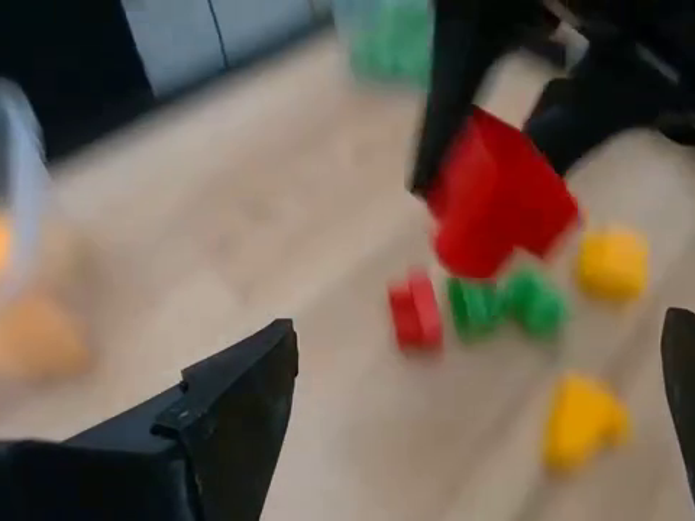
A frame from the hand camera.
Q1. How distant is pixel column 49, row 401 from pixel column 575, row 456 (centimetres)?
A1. 40.6 centimetres

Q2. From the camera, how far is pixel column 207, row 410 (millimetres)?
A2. 68 millimetres

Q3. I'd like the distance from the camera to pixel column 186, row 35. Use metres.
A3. 2.079 metres

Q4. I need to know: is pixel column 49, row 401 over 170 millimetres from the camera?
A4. Yes

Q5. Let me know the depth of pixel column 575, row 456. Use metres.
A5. 0.343 metres

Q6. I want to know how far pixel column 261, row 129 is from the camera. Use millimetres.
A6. 551 millimetres

